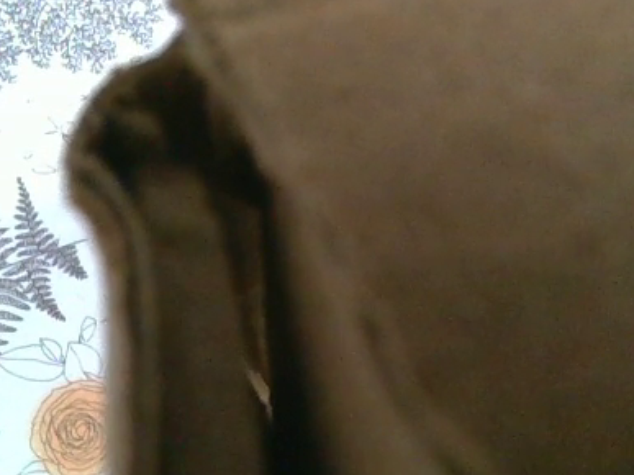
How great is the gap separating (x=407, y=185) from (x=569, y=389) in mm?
48

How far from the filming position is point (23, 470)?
0.247m

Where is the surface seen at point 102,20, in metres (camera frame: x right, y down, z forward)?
(-0.099, -0.100, 0.288)

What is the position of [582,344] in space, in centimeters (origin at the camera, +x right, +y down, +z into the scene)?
(4.7, 1.9, 11.3)

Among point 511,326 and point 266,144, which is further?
point 266,144

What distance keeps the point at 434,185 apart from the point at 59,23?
221mm

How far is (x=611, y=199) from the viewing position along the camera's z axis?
12.4 centimetres

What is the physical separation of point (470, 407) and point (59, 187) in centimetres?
21.5

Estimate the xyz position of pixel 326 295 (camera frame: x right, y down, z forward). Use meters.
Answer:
(0.002, 0.011, 0.118)

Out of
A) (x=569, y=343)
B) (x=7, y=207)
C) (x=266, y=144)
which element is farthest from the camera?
(x=7, y=207)

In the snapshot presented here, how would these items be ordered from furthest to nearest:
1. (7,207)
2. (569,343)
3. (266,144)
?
1. (7,207)
2. (266,144)
3. (569,343)

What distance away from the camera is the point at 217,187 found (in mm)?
132

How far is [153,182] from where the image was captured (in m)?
0.130

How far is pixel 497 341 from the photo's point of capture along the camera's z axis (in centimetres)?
11.4

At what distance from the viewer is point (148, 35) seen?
0.297 meters

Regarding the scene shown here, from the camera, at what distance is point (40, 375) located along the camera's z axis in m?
0.255

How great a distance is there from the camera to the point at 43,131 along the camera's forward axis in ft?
0.882

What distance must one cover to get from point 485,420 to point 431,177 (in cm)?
4.8

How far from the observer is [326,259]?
123 mm

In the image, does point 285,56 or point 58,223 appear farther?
point 58,223

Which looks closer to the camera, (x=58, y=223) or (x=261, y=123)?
(x=261, y=123)

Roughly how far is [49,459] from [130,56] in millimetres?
177

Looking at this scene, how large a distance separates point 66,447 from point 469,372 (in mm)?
201
